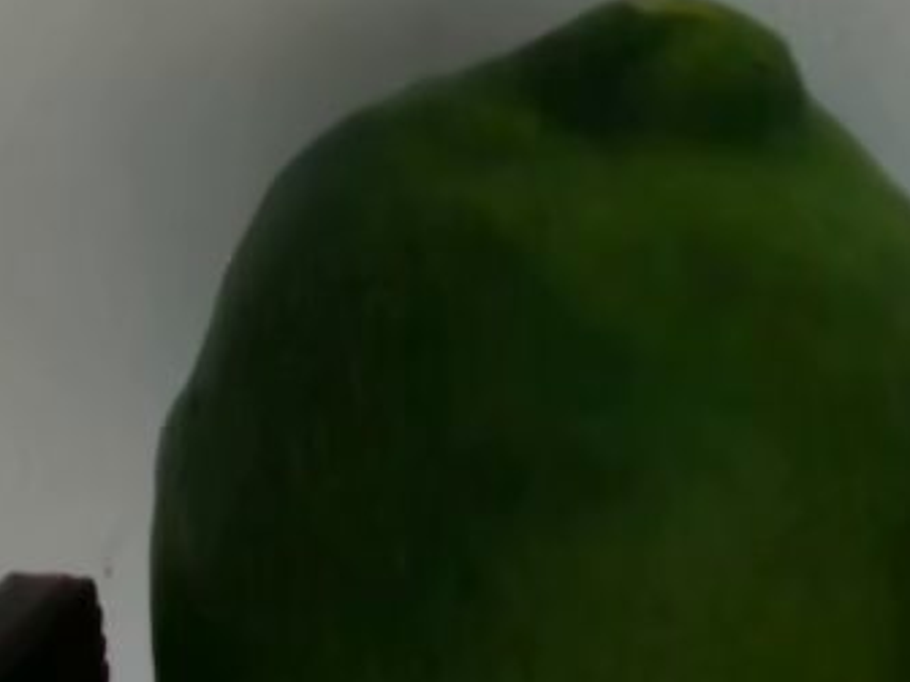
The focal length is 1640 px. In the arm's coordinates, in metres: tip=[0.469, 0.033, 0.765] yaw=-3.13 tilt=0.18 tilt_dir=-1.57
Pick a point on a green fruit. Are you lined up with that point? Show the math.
Green fruit: at (582, 528)
Going straight down, the gripper lands at: (637, 618)
Gap right in the picture ~ -0.004 m
Gap up in the picture ~ 0.019 m
Picture right, in the arm's axes = (cos(yaw), sin(yaw)) = (cos(-3.13), sin(-3.13)) = (-1.000, -0.012)
Picture up, in the arm's axes = (-sin(yaw), cos(yaw)) = (0.012, -1.000)
Move = gap right * picture right + gap up * picture up = -0.004 * (-1.000, -0.012) + 0.019 * (0.012, -1.000) = (0.004, -0.019) m
Goal = tip + move = (0.469, 0.033) + (0.004, -0.019) = (0.473, 0.014) m
Length of the move = sqrt(0.004**2 + (-0.019)**2) = 0.019 m
Lined up (within 0.02 m)? 0.019 < 0.02, so yes
